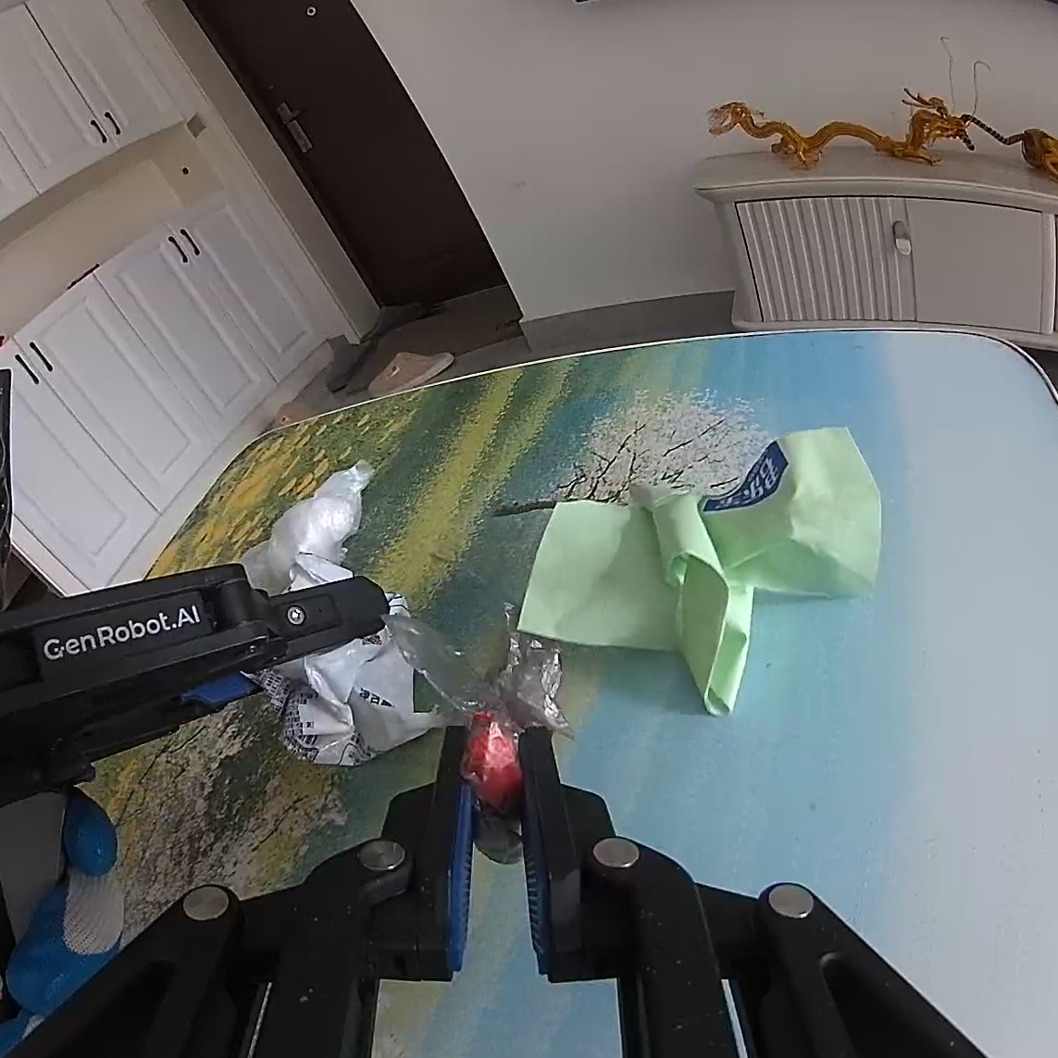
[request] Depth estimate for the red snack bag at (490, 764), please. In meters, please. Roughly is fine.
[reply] It's 0.11 meters away.
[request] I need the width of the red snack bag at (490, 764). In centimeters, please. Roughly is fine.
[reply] Around 1 centimeter, I'd say.
